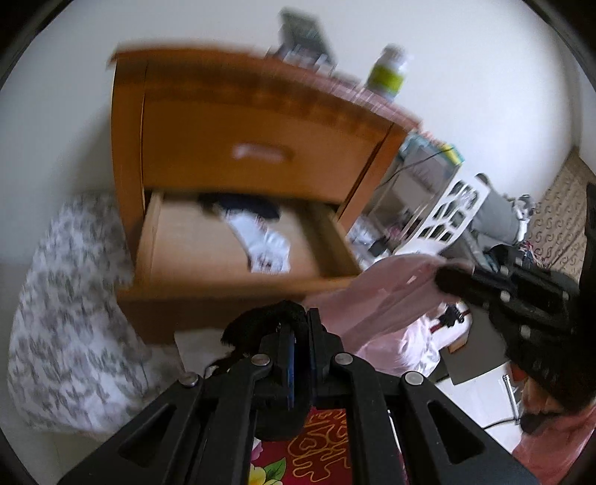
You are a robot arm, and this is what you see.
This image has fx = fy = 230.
From where the camera is, is the point at [149, 131] the more distant one compared to the point at [276, 209]?
=> nope
Identify the one closer to the camera: the wooden nightstand at [261, 123] or the point at [132, 370]. Answer in a sentence.
=> Looking at the wooden nightstand at [261, 123] and the point at [132, 370], what sits nearer the lens is the wooden nightstand at [261, 123].
Estimate how far from the lens the point at [273, 224] is. Answer in a sentence.
=> From where the picture was taken, the point at [273, 224] is about 48.8 centimetres away.
what depth is the point at [318, 292] at
Answer in a sentence.
=> From the viewpoint of this photo, the point at [318, 292] is 28.6 centimetres away.
What depth does the camera see the point at [392, 128] at? Answer in a sentence.
=> The photo places the point at [392, 128] at a depth of 32.4 centimetres.
how far apart the point at [149, 131] and the wooden nightstand at [261, 123]
Answer in a sentence.
=> The direct distance between the point at [149, 131] and the wooden nightstand at [261, 123] works out to 15.9 centimetres.
